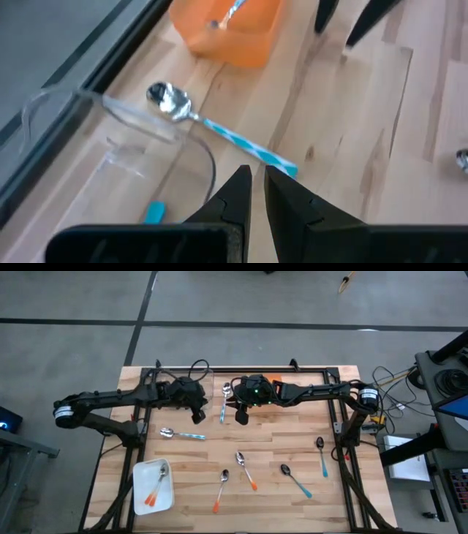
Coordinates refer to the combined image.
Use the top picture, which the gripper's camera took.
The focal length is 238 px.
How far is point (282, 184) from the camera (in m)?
0.083
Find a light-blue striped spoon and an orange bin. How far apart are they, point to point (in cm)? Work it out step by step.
Light-blue striped spoon: pixel (218, 131), depth ≈ 27.4 cm
Orange bin: pixel (241, 36), depth ≈ 26.2 cm
Difference in the image plane ≈ 10.8 cm
Depth difference = 27.4 - 26.2 = 1.2 cm
Distance = sqrt(difference in the image plane^2 + depth difference^2) = sqrt(10.8^2 + 1.2^2) = 10.9 cm
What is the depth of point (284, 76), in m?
0.313
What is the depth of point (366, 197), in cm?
25.0
